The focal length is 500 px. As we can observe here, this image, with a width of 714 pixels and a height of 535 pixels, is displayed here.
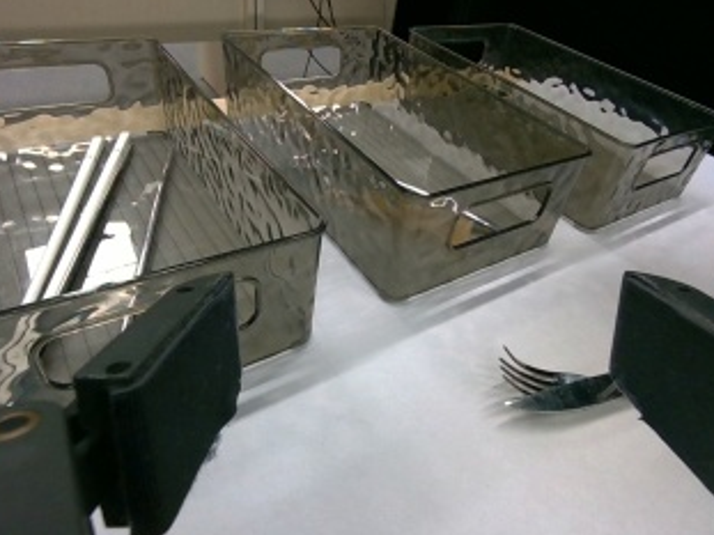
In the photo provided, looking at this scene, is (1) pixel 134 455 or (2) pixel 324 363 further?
(2) pixel 324 363

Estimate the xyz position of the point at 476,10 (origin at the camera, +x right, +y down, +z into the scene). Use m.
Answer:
(0.250, -0.537, 1.017)

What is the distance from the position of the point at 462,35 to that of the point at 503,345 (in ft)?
1.288

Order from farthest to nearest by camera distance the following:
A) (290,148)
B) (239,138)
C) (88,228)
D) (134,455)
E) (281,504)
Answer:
(290,148) > (88,228) > (239,138) > (281,504) > (134,455)

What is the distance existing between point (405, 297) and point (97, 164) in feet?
0.803

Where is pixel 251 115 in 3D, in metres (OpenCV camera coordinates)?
(-0.082, -0.119, 0.394)

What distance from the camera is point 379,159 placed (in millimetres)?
428

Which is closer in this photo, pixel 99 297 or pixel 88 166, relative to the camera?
pixel 99 297

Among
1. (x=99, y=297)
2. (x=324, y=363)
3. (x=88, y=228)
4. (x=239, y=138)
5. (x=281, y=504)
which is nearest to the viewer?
(x=99, y=297)

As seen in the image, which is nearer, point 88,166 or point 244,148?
point 244,148

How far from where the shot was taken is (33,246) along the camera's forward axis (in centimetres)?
29.8

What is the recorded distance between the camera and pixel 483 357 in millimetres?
273

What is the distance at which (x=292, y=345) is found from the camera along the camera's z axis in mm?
261

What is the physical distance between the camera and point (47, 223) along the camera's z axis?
31.5 cm

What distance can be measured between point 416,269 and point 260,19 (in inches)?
43.50

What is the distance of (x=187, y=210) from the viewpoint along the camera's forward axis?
1.119ft

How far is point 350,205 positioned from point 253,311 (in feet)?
0.327

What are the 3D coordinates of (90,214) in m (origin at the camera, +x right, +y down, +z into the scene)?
(-0.163, -0.032, 0.315)

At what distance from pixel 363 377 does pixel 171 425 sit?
0.187 meters

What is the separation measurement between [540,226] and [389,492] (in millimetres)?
208

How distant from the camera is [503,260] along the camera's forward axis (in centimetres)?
33.8

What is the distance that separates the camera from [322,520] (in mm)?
199

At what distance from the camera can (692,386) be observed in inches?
3.02
